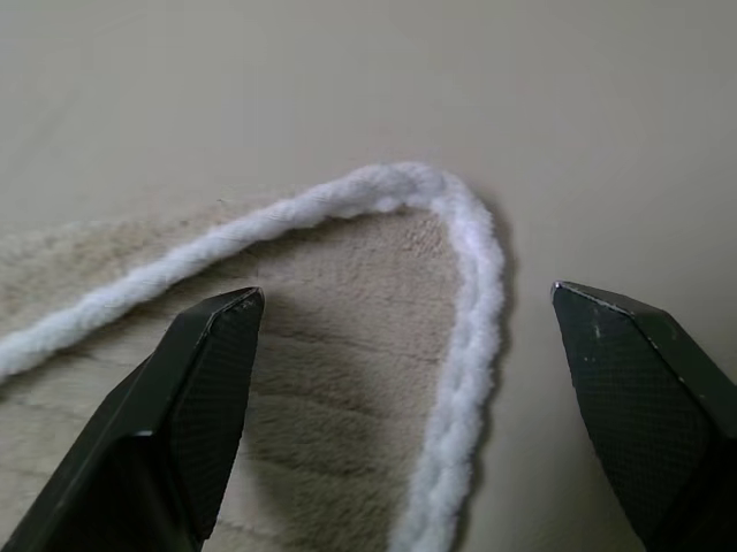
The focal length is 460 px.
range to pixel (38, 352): 10.2 centimeters.
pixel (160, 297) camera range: 10.6 centimeters.
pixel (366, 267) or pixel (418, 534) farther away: Pixel (366, 267).
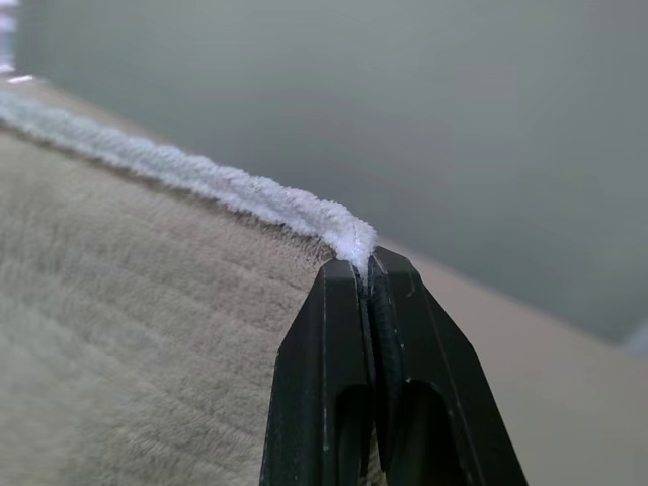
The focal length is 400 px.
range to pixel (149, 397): 9.8 centimeters.
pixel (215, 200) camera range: 10.7 centimeters.
